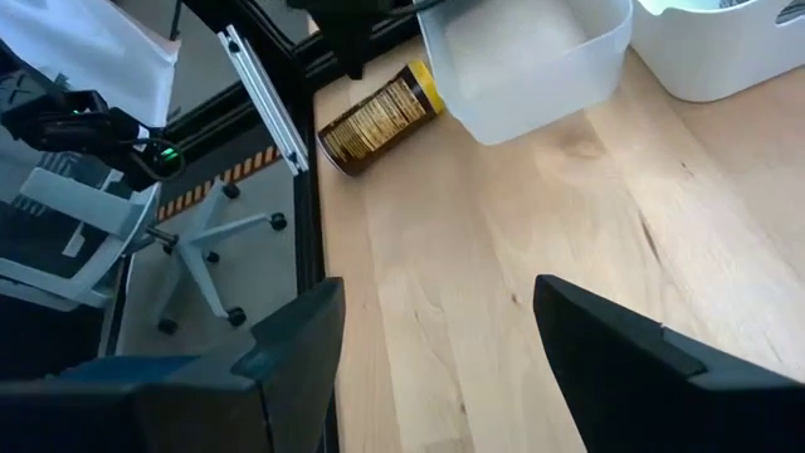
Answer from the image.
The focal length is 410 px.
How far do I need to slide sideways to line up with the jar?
Left 30 mm
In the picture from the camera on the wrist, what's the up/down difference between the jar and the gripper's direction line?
Up 24 mm
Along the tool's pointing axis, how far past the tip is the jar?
249 mm
